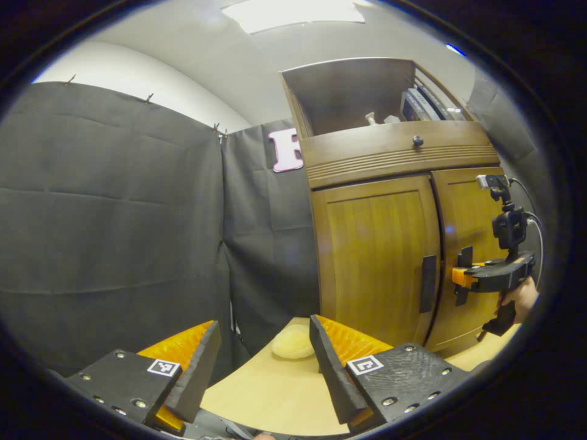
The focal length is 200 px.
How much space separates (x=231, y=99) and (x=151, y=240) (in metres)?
2.860

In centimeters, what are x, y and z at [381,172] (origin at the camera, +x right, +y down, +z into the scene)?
(16.1, -9.5, 32.0)

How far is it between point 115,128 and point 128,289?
3.277 feet

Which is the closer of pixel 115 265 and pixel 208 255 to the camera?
pixel 115 265

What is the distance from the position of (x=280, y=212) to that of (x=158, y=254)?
2.240ft

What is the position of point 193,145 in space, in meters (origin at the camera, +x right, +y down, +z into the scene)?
(-0.639, -0.573, 1.082)

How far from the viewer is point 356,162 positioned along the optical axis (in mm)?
332

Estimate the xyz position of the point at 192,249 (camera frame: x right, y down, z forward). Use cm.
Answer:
(-53.1, 18.0, 92.4)

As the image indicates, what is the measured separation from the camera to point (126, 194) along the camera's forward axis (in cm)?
67.3

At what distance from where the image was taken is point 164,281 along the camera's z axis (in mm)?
741

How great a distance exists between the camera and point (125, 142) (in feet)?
2.248

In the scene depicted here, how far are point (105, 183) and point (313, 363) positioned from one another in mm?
1149

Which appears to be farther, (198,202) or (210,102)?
(210,102)

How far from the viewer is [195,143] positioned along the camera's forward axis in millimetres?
1094

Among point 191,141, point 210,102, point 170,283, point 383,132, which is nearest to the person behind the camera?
point 383,132

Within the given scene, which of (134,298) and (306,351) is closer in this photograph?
(306,351)

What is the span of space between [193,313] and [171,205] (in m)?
0.672

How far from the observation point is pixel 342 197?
33.2 cm

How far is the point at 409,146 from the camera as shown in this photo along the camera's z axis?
309mm

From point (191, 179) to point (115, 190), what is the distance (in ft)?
1.520

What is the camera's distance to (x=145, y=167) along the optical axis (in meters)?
0.785

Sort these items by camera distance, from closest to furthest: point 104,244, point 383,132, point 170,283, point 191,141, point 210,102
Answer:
point 383,132 → point 104,244 → point 170,283 → point 191,141 → point 210,102

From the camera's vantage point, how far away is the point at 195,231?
96.8cm
